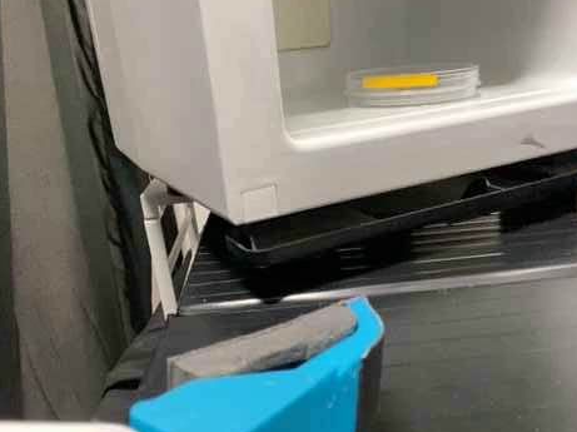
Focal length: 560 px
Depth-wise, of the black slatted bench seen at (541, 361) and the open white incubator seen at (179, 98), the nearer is the black slatted bench.
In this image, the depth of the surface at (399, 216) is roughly 31 centimetres.
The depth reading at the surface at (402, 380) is 21 centimetres.
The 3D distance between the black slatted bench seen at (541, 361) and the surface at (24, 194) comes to 66 centimetres.
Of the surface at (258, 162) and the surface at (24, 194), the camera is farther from the surface at (24, 194).
